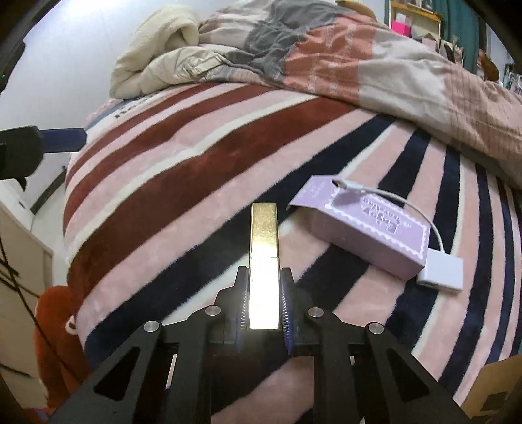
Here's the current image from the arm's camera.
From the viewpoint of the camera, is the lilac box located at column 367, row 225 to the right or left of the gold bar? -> right
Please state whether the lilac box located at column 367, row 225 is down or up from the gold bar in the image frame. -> up
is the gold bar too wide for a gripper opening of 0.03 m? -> No
